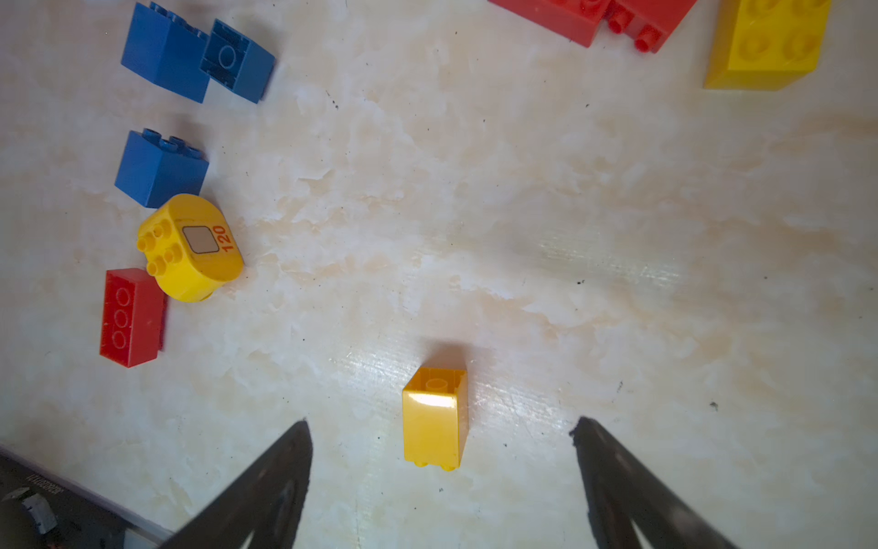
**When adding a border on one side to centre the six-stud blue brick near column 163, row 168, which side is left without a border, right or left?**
right

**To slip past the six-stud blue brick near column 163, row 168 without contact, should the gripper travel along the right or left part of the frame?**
right

